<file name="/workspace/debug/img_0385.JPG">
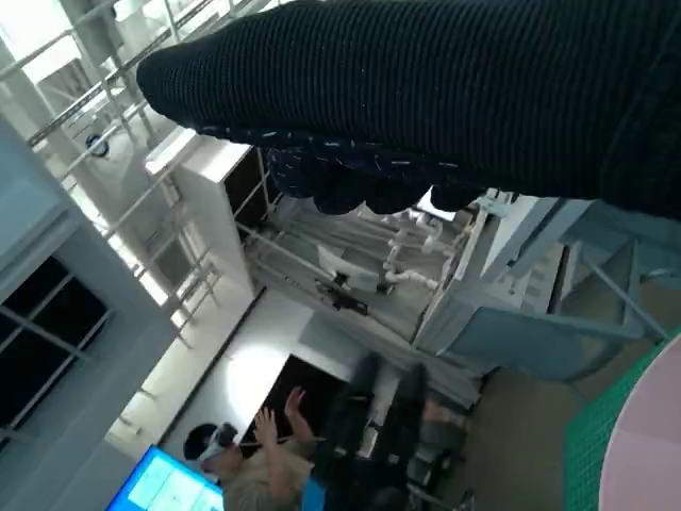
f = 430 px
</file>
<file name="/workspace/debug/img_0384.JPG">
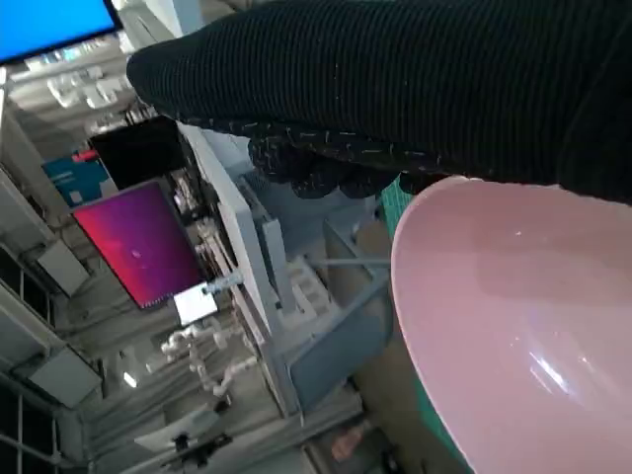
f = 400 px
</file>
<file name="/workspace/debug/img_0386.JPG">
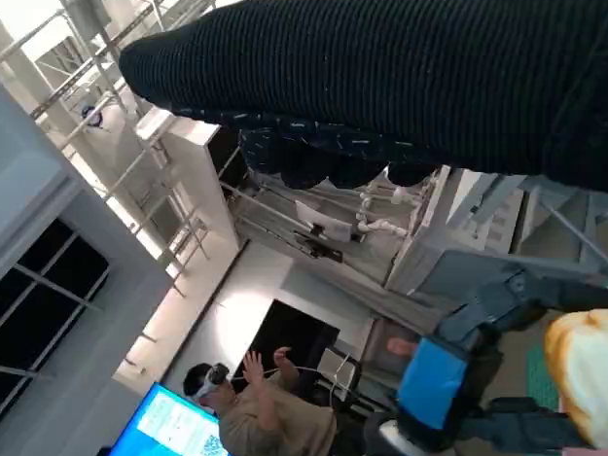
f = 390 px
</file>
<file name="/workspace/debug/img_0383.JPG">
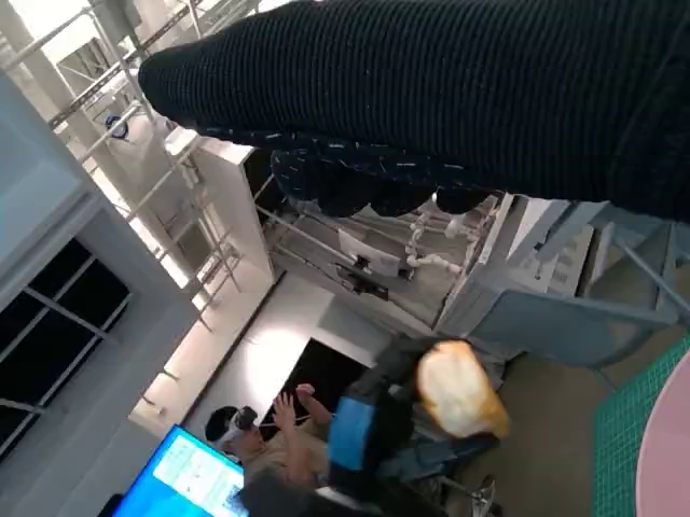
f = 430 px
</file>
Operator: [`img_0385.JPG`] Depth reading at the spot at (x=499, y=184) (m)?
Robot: About 0.068 m.
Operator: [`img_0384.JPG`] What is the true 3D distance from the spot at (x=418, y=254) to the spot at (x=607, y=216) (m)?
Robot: The distance is about 0.084 m.
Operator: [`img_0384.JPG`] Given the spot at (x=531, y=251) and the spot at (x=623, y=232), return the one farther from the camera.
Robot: The spot at (x=531, y=251).
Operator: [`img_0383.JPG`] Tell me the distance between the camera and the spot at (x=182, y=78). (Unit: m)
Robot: Somewhere near 0.090 m.
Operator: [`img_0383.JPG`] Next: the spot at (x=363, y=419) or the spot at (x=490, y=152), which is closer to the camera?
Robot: That's the spot at (x=490, y=152).
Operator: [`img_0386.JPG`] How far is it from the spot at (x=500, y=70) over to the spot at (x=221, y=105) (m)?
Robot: Close to 0.052 m.
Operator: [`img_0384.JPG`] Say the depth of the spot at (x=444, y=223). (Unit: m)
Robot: That's 0.191 m.
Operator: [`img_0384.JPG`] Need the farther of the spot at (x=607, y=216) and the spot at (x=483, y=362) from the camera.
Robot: The spot at (x=483, y=362) is more distant.
